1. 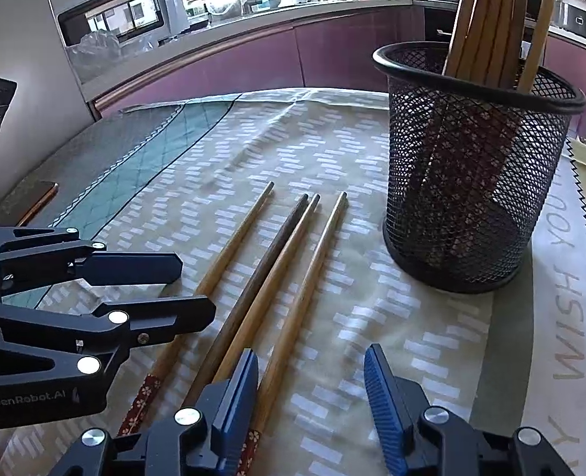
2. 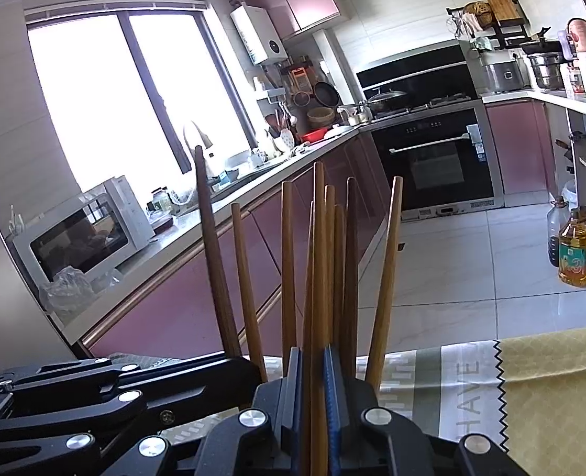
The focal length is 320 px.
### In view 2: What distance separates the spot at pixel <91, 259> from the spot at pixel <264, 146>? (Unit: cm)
173.8 cm.

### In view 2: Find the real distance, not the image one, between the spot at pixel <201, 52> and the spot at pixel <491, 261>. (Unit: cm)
239.2 cm.

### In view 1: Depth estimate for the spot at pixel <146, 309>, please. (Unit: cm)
12.0 cm.

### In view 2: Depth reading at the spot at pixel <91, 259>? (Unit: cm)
80.5 cm.

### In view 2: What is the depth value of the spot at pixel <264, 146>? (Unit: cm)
233.7 cm.

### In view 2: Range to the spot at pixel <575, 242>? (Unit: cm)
97.9 cm.

